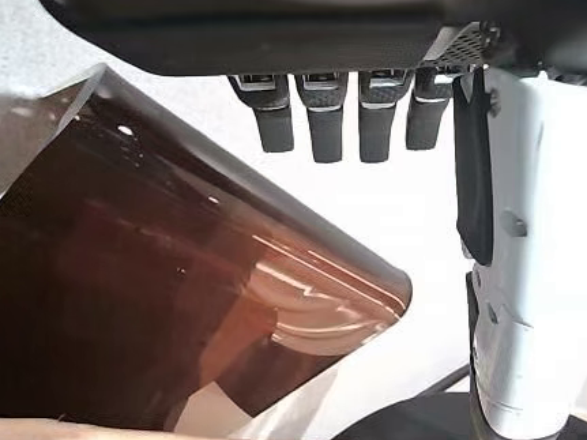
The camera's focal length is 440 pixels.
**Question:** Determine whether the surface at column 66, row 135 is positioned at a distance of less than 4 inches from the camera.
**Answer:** No.

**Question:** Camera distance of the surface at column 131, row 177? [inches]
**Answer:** 9.4 inches.

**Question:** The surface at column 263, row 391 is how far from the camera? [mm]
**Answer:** 373 millimeters.

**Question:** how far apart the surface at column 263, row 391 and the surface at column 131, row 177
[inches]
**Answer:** 8.6 inches.

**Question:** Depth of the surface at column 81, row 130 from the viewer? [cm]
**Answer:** 21.8 centimeters.

